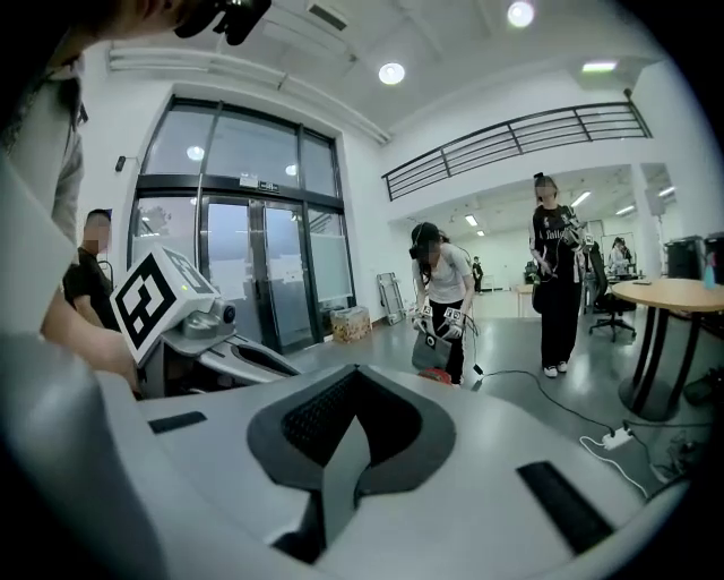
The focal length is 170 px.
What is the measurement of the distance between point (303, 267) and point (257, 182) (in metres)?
1.564

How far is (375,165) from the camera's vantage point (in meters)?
3.940

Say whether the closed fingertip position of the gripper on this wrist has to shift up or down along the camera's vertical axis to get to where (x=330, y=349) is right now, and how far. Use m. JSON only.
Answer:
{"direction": "down", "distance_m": 0.990}

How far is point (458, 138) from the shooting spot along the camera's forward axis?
263.3 cm

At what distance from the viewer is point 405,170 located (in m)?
3.714

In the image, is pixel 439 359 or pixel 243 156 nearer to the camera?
pixel 439 359

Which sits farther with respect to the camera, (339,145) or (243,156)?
(339,145)

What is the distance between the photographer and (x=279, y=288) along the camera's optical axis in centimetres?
252.0

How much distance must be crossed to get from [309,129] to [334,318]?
4.120m

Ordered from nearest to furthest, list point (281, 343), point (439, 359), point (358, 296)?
point (439, 359) < point (281, 343) < point (358, 296)

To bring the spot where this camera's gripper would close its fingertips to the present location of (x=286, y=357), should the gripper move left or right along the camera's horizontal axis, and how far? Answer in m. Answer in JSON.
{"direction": "left", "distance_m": 1.080}

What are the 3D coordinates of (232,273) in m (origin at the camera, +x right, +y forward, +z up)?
(-1.729, 2.040, 0.129)

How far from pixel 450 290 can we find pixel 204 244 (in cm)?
282.2

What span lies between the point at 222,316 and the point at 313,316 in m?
2.879

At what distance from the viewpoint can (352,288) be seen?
3.586m

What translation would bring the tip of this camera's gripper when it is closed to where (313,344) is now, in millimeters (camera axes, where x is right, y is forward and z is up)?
(-767, 2713, -1020)

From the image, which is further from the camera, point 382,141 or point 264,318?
point 382,141

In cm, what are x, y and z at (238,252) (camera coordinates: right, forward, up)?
(-169.4, 210.3, 43.6)

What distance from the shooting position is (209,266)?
5.996ft

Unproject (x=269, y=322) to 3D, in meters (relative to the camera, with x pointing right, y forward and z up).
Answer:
(-1.327, 2.362, -0.587)

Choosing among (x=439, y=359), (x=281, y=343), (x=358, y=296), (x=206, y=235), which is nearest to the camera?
(x=439, y=359)

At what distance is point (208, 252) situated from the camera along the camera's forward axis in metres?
1.817

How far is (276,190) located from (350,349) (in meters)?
2.783

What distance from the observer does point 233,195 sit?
2.020 meters

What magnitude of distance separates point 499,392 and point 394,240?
3759 millimetres

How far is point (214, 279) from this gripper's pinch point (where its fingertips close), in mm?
2583

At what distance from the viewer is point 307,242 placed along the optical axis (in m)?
2.872
